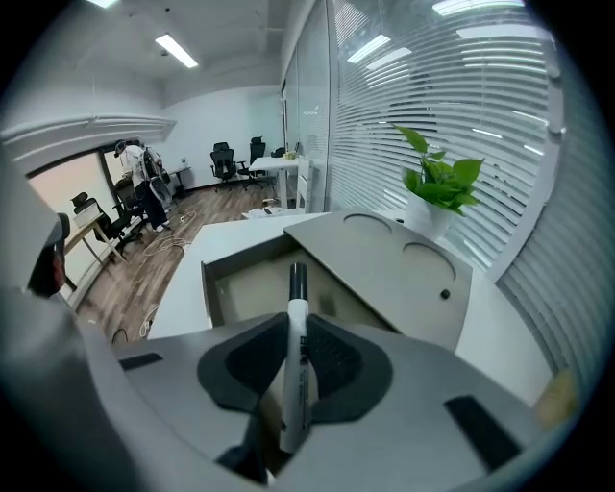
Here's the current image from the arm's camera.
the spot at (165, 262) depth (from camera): 128 cm
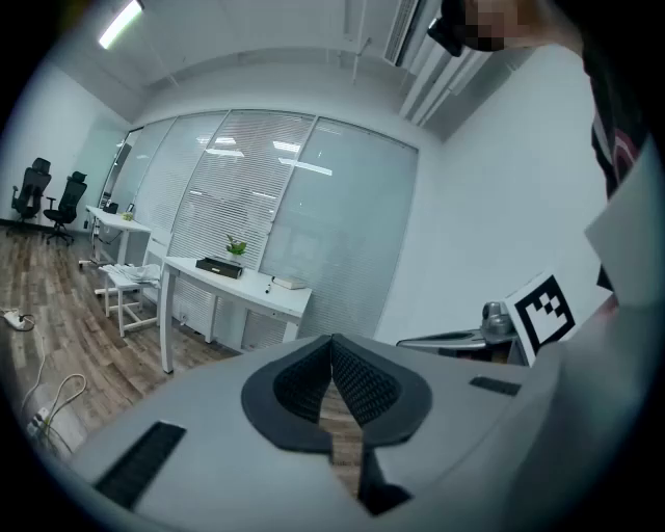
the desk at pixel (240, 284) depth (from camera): 72 cm
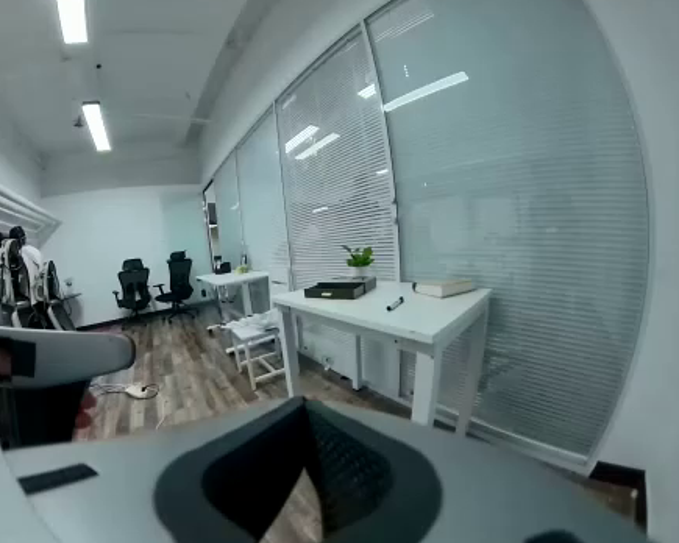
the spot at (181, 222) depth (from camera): 380 cm
